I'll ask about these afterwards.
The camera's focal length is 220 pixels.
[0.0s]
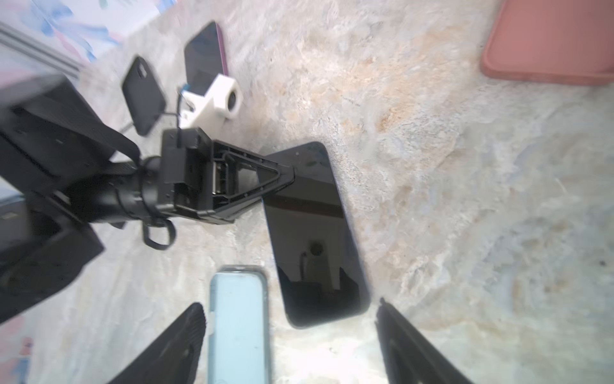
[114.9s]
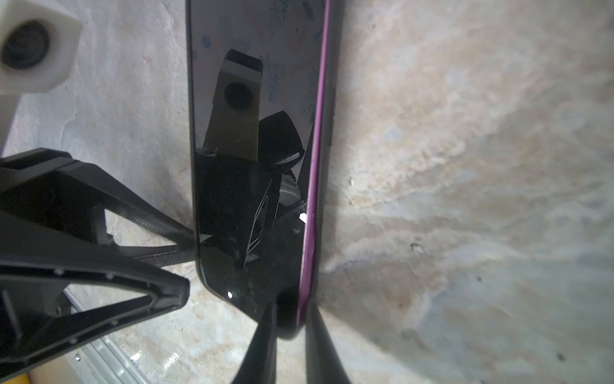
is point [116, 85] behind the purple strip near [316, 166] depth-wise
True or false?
True
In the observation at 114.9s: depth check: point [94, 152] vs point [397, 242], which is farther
Point [94, 152]
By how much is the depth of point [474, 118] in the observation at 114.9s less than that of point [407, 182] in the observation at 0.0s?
11.2cm
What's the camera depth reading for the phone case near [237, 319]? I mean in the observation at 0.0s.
23.5cm
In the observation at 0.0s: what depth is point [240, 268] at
24.4cm
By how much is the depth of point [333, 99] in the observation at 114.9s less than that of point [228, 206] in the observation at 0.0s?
10.5cm
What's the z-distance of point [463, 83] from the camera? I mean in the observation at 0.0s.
17.0cm
